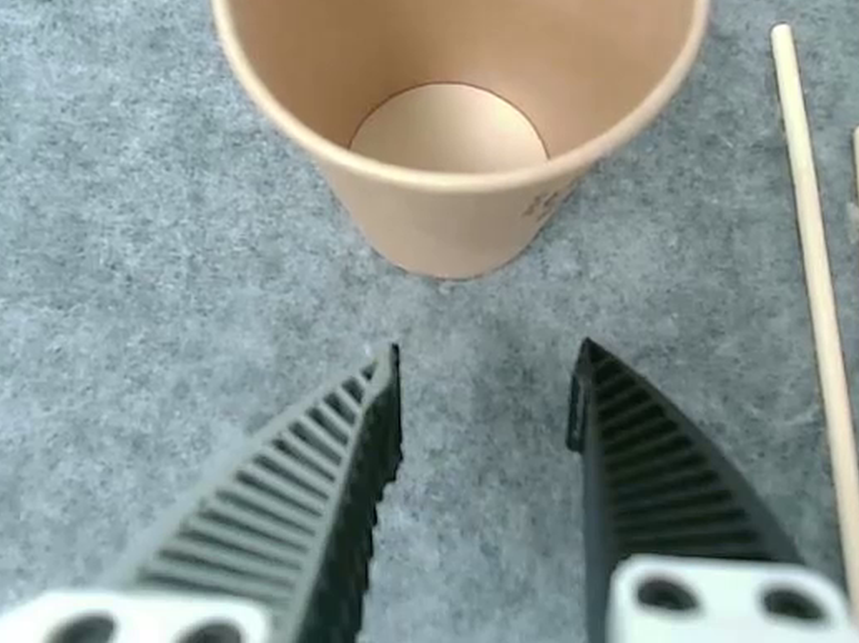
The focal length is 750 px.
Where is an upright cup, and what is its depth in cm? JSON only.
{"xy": [452, 62], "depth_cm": 19.2}
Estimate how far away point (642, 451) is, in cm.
10.3
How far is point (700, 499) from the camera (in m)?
0.093
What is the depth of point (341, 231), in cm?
19.1
